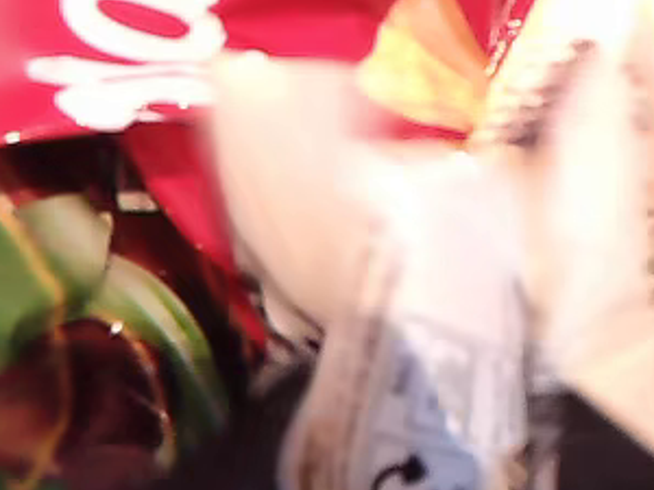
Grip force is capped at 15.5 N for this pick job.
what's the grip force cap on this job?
15.5 N
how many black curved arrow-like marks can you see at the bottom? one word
One
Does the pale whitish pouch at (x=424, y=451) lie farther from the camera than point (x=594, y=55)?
no
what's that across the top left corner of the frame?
red wrapper with white lettering
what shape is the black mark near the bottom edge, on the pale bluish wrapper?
It's a curved arrow-like hook with a blob at one end.
